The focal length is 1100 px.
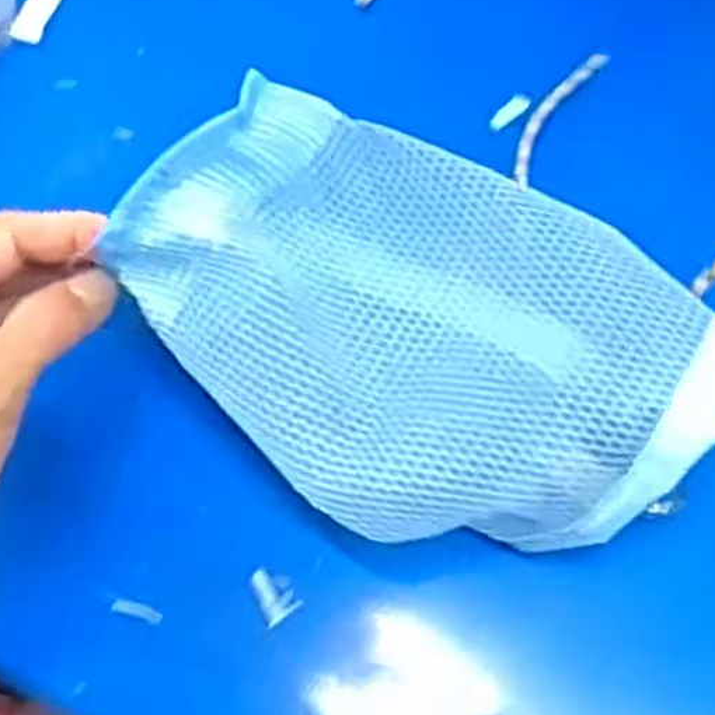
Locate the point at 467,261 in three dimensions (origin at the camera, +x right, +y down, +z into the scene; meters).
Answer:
(0.037, -0.032, 0.369)

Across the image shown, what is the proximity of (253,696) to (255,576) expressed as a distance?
0.139ft

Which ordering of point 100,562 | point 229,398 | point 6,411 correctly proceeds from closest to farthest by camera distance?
point 6,411 → point 229,398 → point 100,562

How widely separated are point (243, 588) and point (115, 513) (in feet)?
0.187

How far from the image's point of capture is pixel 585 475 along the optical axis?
13.57 inches

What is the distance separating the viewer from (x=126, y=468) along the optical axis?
1.420ft

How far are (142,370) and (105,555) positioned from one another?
7.3 centimetres

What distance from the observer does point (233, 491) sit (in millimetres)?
427

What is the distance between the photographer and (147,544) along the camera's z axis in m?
0.423

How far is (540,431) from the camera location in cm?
35.2

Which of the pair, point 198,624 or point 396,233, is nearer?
point 396,233

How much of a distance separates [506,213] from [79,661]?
22.3 centimetres

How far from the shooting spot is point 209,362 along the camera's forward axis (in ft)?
1.239

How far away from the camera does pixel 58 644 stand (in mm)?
410

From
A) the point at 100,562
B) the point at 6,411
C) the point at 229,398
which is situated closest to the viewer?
the point at 6,411

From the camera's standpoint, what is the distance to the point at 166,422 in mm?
436

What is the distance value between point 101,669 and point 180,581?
0.134 feet

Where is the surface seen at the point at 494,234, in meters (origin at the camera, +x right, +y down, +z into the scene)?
(0.047, -0.042, 0.373)

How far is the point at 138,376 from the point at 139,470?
0.123ft

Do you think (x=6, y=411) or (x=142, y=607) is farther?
(x=142, y=607)

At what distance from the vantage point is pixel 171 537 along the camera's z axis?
42.3 centimetres

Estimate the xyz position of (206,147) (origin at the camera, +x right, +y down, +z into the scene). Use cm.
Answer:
(-4.8, -6.7, 35.2)
